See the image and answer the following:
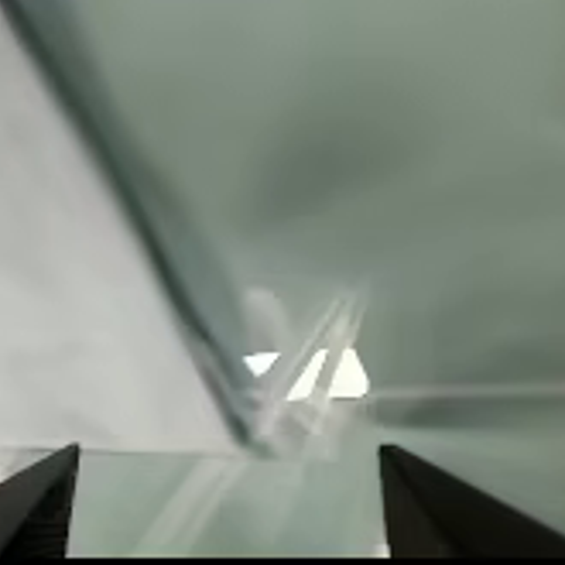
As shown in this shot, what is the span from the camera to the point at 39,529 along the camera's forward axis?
0.158 metres

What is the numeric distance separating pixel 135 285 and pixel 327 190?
63 mm

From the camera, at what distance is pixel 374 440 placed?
19.3cm

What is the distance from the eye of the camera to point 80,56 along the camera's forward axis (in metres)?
0.167

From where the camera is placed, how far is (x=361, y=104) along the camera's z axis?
14.8cm

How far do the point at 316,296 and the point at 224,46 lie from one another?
0.057 metres

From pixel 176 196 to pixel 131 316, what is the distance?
0.043 meters

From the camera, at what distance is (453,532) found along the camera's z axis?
0.500ft

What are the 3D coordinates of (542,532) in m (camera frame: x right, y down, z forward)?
(0.047, 0.045, 0.144)

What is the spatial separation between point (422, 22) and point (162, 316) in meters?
0.100

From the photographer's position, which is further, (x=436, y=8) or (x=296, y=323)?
(x=296, y=323)

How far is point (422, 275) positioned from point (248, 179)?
0.041 m

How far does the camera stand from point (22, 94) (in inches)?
7.07

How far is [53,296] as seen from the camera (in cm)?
21.4

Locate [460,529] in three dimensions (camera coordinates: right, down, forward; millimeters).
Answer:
(33, 47, 149)

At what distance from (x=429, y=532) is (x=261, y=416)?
2.28 inches

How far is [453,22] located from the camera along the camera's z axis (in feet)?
0.437

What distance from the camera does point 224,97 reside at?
0.158 metres

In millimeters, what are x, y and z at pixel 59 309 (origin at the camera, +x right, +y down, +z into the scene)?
(-62, 8, 217)

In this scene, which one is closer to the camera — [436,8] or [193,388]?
[436,8]
